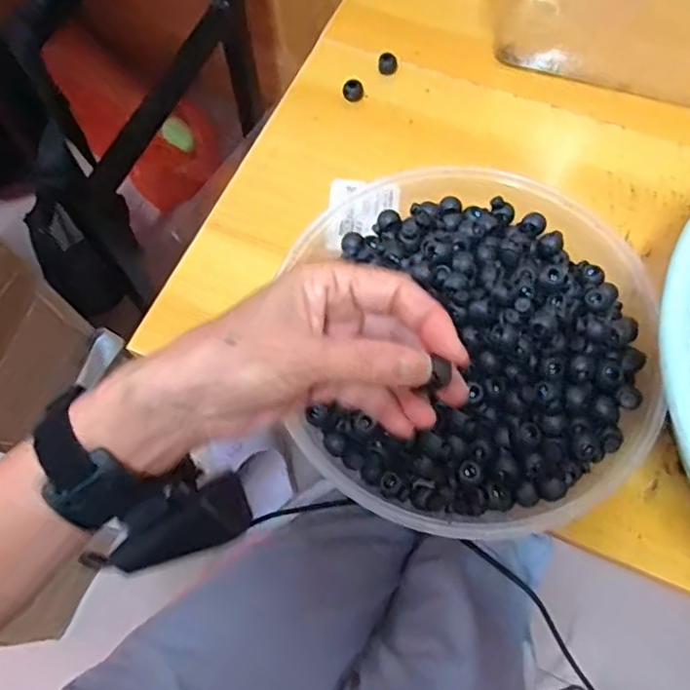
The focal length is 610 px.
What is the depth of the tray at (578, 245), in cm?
37.2
